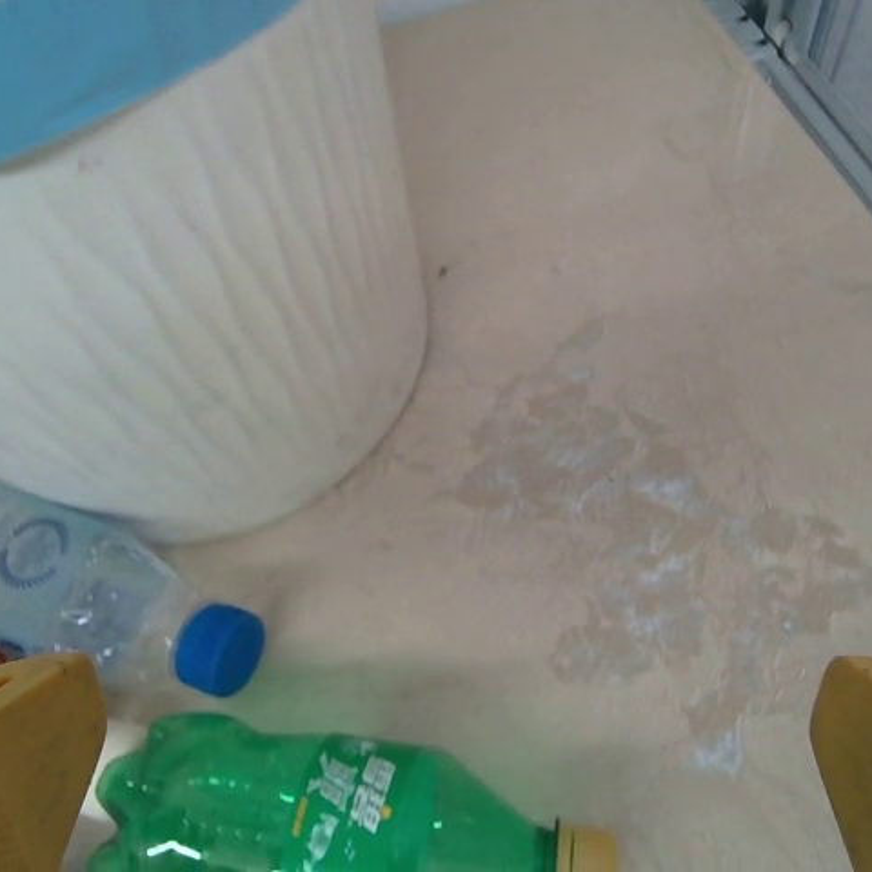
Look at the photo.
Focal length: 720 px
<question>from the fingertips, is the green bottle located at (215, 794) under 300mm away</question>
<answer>Yep.</answer>
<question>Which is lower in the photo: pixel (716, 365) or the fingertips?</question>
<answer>The fingertips.</answer>
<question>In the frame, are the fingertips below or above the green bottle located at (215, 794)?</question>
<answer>Above.</answer>
